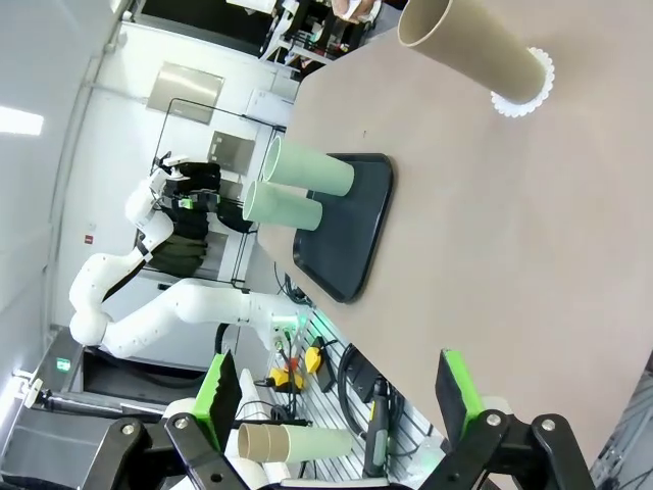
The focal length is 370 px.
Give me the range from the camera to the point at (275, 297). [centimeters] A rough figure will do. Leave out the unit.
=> 114
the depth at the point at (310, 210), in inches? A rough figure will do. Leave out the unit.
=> 31
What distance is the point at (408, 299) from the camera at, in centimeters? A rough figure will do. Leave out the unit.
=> 50
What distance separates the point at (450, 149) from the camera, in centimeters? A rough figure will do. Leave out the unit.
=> 47
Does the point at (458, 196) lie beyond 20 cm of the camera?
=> yes
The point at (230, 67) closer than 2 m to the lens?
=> no
